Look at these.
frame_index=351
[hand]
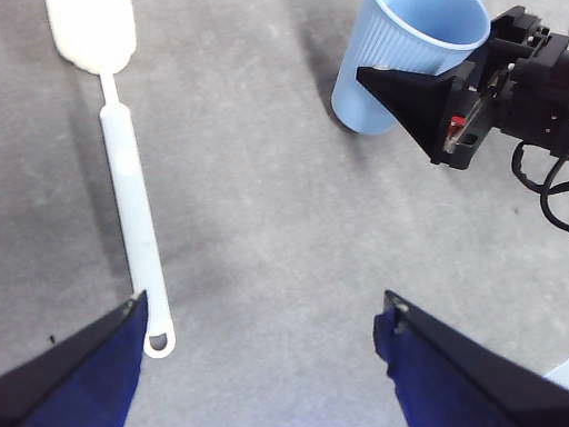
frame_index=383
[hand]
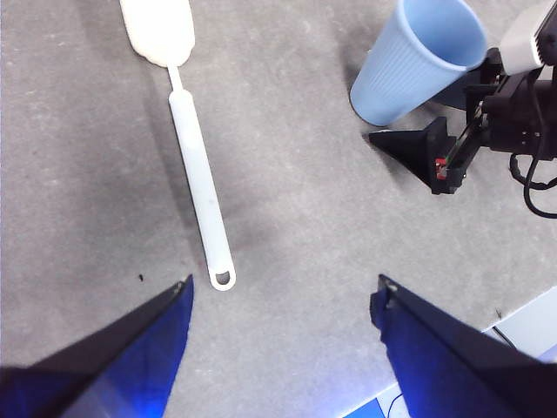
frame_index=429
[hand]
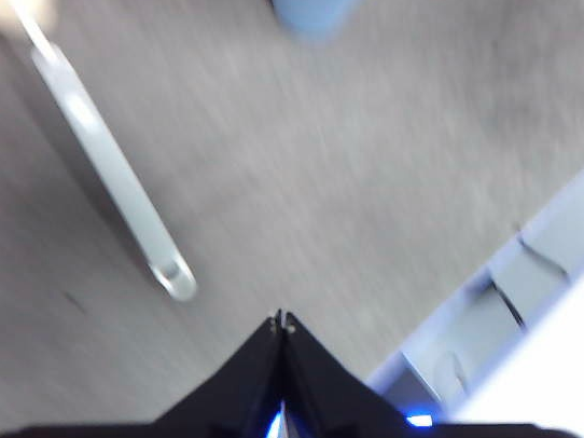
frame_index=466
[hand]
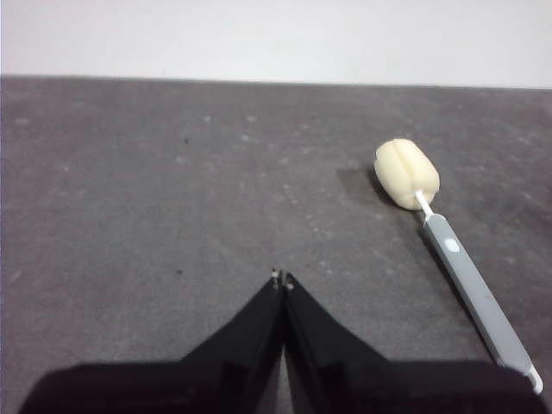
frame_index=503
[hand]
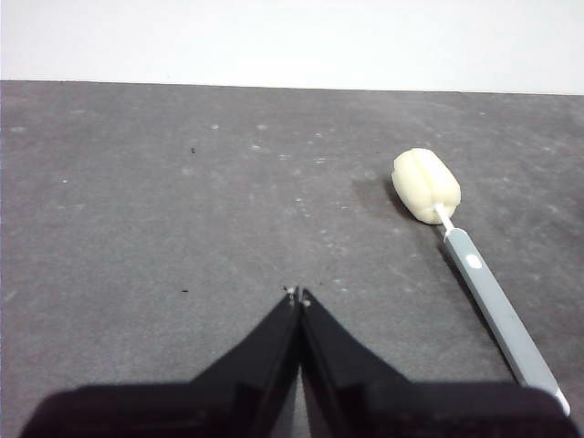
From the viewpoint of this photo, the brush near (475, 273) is 12.5 inches away.
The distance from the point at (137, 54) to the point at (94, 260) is 18.8 inches.
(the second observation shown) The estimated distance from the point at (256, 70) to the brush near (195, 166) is 5.2 inches.
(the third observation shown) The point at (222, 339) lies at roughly 11.9 inches from the camera.
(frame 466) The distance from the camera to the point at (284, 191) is 16.4 inches.
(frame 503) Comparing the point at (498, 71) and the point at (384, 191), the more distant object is the point at (498, 71).
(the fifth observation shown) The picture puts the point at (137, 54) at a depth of 26.7 inches.
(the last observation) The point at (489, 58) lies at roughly 31.1 inches from the camera.
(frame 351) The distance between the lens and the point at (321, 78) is 17.4 inches.
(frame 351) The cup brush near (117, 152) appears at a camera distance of 12.7 inches.
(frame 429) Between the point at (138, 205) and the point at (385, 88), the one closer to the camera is the point at (138, 205).
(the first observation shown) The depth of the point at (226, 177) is 14.6 inches.
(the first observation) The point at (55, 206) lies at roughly 12.4 inches from the camera.
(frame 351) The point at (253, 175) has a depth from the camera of 14.9 inches.
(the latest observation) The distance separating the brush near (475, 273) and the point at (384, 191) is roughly 6.4 inches.
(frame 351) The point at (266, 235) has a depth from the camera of 14.3 inches.
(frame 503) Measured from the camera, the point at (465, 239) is 13.7 inches away.
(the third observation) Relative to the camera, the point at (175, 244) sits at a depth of 12.4 inches.
